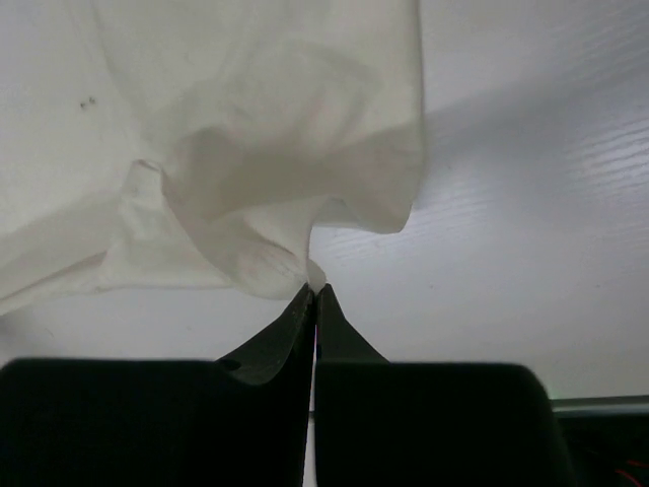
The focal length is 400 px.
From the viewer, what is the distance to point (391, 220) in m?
0.255

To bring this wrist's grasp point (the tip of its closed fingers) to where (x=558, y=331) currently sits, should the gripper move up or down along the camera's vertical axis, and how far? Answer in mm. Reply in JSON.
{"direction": "down", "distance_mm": 41}

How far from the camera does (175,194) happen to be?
0.978 feet

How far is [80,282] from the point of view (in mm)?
406

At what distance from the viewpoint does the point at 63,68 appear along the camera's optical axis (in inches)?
10.87

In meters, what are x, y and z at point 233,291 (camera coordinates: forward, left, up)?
(0.342, 0.086, -0.044)

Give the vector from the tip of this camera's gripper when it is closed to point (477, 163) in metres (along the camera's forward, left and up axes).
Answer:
(0.073, -0.086, 0.062)

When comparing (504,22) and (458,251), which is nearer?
(504,22)

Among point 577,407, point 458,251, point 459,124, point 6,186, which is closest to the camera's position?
point 459,124

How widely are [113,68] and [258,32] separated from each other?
0.373 ft

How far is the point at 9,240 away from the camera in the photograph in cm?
41.4

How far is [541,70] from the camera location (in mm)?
189

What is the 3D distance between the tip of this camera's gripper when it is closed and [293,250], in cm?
12.5

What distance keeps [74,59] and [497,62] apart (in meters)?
0.271

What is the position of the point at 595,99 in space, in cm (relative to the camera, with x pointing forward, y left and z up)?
(18.8, -12.5, 6.7)

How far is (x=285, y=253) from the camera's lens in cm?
27.5

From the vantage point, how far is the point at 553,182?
21.4 centimetres

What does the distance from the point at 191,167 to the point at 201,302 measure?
138mm

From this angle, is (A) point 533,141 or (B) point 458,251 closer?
(A) point 533,141

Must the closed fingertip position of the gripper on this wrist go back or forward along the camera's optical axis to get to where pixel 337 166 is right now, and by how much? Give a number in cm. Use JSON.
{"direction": "forward", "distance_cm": 9.7}

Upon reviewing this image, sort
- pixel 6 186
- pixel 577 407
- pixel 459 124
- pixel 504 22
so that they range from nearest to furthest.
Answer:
pixel 504 22 < pixel 459 124 < pixel 577 407 < pixel 6 186

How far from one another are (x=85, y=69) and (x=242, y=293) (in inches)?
7.88

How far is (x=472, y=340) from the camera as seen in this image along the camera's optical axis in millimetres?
288

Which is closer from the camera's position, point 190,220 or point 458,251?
point 458,251

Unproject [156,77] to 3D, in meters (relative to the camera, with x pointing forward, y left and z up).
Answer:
(0.257, 0.115, 0.106)

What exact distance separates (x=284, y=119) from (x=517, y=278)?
0.577ft

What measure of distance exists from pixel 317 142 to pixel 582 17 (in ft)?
0.469
